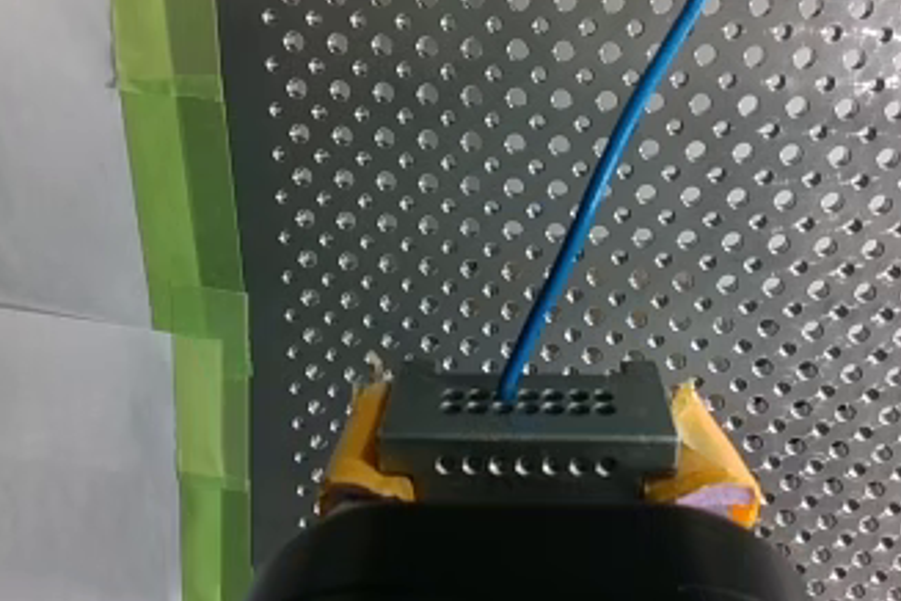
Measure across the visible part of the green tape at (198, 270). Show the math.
Real size: about 4.9 cm
Edges: (148, 275), (241, 266)
Size in pixels = sqrt((241 - 148)^2 + (275 - 266)^2) = 93 px
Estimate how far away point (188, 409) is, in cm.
43.7
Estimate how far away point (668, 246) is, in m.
0.379
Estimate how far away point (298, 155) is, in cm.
38.5
